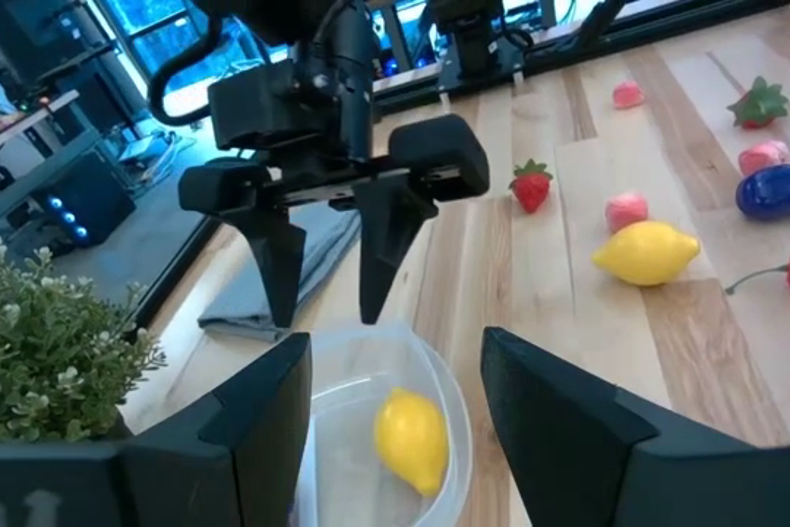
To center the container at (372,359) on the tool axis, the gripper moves 0.7 cm right and 14.2 cm down.
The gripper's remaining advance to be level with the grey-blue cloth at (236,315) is 31.3 cm.
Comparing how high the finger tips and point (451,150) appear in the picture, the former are lower.
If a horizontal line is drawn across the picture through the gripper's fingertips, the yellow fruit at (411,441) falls below it.
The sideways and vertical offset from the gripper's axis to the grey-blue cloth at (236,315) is 12.0 cm left and 14.2 cm down.
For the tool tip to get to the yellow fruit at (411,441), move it 2.4 cm right, 12.5 cm down and 11.8 cm forward.
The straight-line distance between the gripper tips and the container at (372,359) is 27.4 cm.
